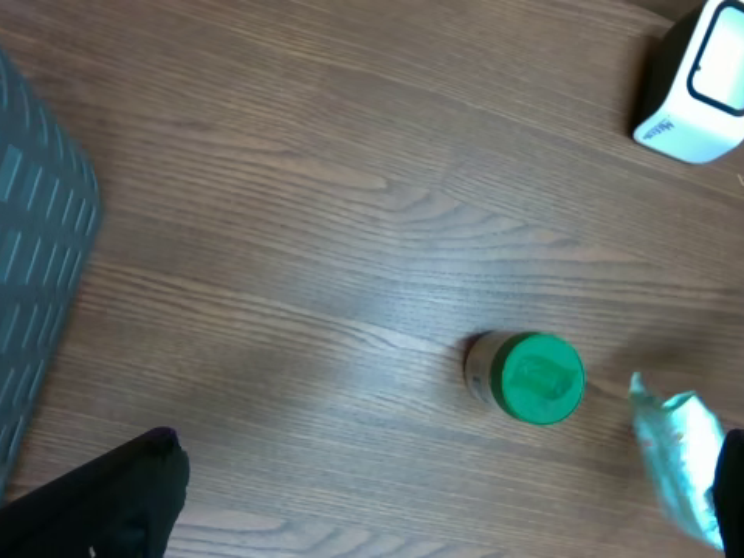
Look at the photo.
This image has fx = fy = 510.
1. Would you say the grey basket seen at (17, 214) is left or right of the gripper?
Left.
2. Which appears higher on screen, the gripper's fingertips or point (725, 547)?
The gripper's fingertips.
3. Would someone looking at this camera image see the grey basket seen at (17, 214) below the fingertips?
No.
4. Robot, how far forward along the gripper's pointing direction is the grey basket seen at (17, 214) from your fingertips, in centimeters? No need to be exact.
16 centimetres.
